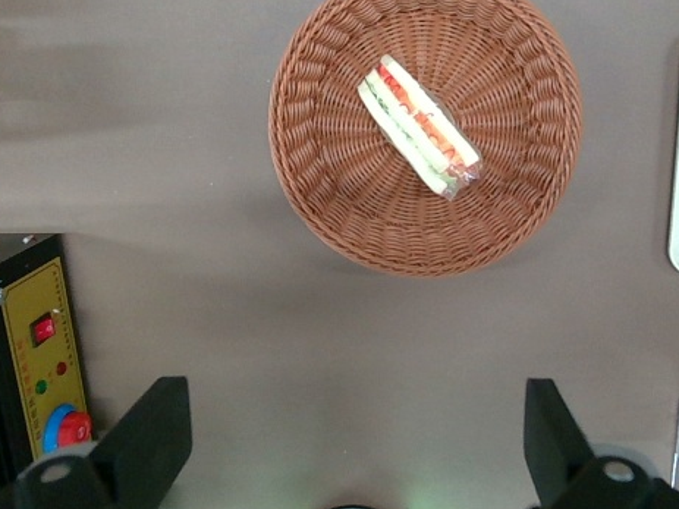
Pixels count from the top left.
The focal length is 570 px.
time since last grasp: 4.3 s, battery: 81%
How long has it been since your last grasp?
4.3 s
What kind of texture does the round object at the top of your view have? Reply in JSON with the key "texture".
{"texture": "woven"}
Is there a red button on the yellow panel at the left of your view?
Yes, there is.
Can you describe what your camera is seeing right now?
A wrapped sandwich sits in a round wicker basket on a grey surface, with a yellow and black control box at the left and two black gripper fingers at the bottom.
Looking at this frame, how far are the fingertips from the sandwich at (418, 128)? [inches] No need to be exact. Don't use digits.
Fourteen inches.
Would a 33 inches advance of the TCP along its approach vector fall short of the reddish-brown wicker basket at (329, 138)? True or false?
False.
